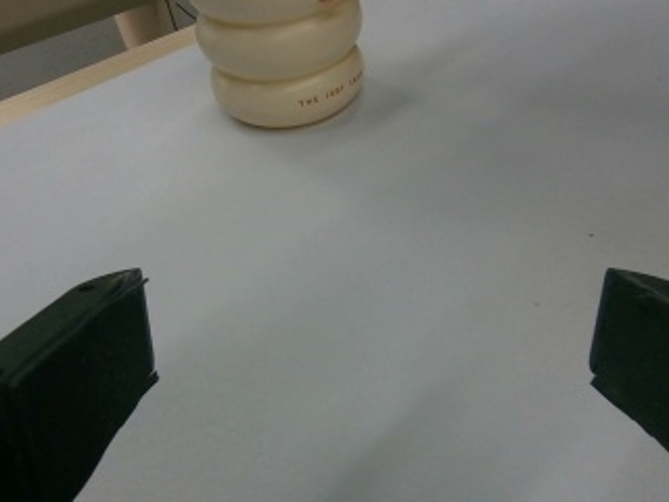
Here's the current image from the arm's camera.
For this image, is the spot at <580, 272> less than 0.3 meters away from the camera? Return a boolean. true
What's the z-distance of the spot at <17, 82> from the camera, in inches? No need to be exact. Roughly 66 inches.
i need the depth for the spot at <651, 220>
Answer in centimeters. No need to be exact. About 22 centimeters.
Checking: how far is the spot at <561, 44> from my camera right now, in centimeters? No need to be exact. Roughly 34 centimeters from the viewpoint.
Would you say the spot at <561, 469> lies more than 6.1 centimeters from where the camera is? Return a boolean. true
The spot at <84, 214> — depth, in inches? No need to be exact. Somewhere near 10 inches.
